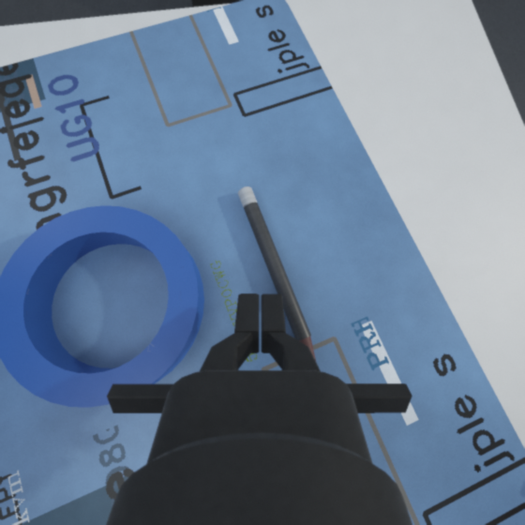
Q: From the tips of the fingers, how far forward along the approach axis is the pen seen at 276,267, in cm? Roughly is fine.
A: 4
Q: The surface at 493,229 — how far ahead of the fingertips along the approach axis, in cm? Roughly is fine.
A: 7
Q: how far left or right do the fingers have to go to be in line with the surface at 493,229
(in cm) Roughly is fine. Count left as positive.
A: -16
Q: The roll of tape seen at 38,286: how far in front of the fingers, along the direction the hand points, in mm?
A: 18
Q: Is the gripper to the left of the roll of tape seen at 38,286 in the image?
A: No.
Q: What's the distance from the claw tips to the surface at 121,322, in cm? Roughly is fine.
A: 9
